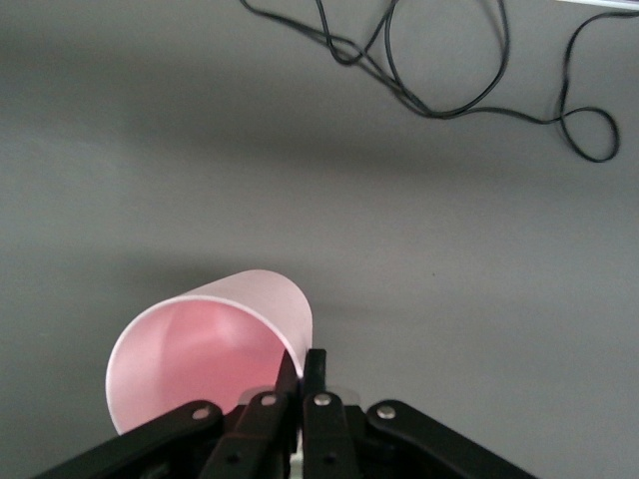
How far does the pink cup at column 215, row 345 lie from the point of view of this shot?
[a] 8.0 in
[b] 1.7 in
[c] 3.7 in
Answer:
[a] 8.0 in
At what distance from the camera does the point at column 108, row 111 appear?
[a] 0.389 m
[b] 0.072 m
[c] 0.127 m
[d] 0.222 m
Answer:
[a] 0.389 m
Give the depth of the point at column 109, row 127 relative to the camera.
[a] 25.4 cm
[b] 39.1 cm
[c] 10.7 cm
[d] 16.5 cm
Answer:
[b] 39.1 cm
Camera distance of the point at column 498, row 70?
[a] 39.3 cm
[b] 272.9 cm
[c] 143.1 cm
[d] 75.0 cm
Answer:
[a] 39.3 cm
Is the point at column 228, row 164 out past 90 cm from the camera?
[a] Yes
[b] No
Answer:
[b] No
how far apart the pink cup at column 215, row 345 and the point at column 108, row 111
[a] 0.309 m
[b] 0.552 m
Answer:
[a] 0.309 m
